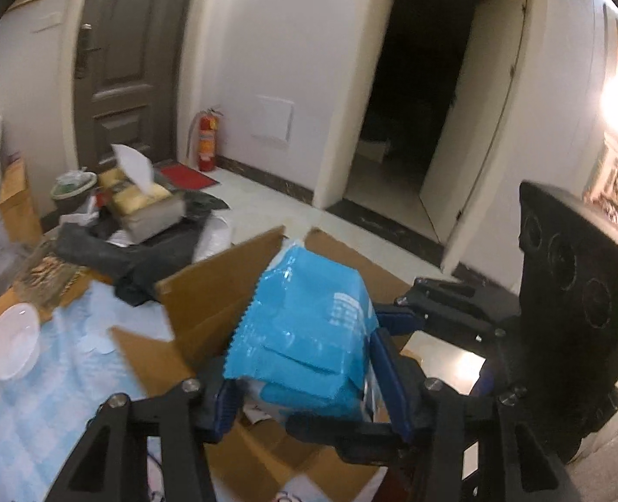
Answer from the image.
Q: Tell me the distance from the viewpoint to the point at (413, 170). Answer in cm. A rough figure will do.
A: The camera is 278 centimeters from the point at (413, 170).
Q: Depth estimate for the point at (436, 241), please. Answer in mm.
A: I'd say 1614 millimeters.
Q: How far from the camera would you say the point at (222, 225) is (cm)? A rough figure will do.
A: Looks like 46 centimeters.
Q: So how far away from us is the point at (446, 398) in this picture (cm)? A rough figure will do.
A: The camera is 6 centimeters from the point at (446, 398).
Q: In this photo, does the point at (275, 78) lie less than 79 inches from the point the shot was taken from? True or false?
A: True
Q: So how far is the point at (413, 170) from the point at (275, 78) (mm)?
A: The distance is about 1977 millimeters.
